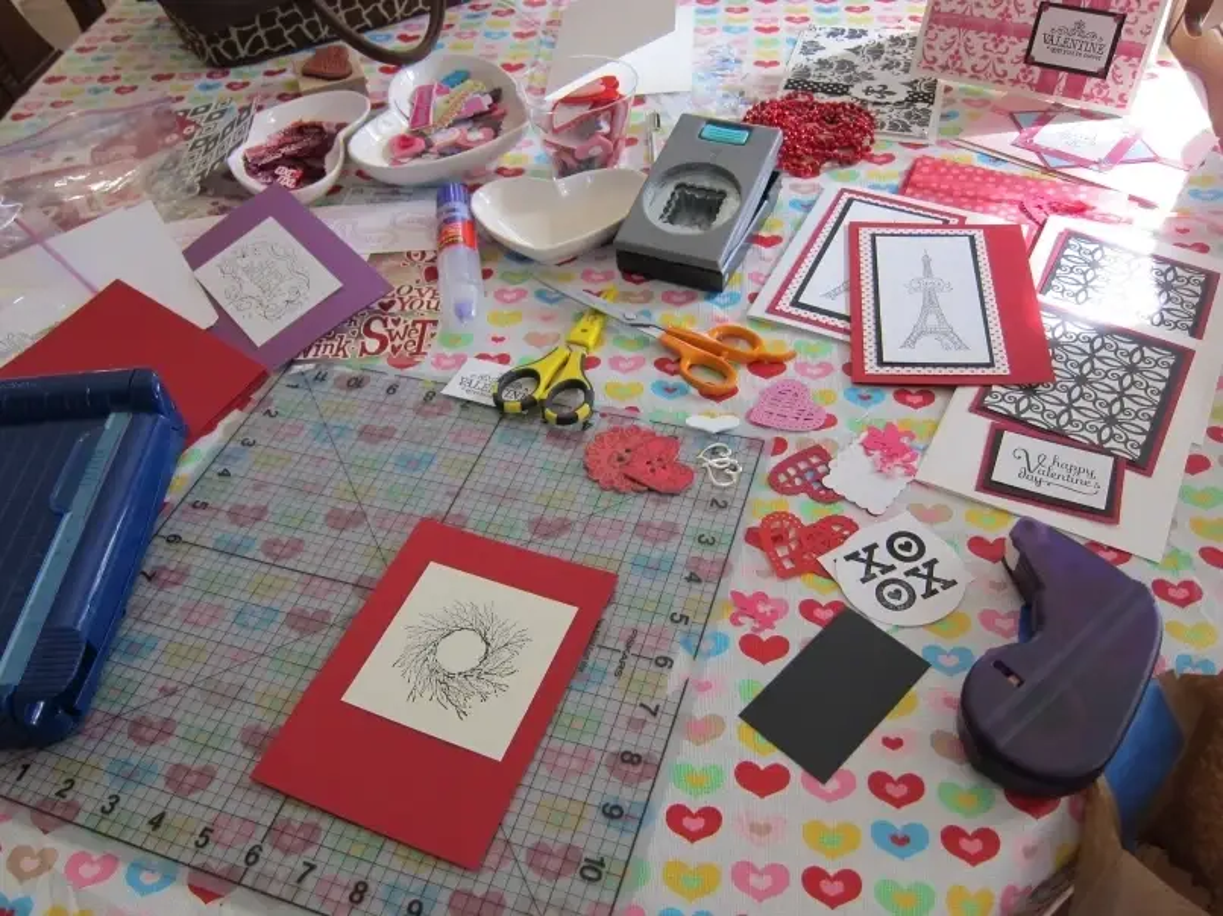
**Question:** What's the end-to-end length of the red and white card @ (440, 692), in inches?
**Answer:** 5.7 inches

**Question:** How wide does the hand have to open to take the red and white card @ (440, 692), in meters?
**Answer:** 0.097 meters

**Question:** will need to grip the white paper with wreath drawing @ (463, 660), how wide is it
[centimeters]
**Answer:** 8.7 centimeters

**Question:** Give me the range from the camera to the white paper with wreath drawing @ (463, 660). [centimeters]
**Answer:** 59.6 centimeters

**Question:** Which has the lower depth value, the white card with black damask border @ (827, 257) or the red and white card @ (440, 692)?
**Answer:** the red and white card

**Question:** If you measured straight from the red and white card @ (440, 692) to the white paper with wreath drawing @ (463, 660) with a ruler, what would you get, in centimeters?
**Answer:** 1.8 centimeters

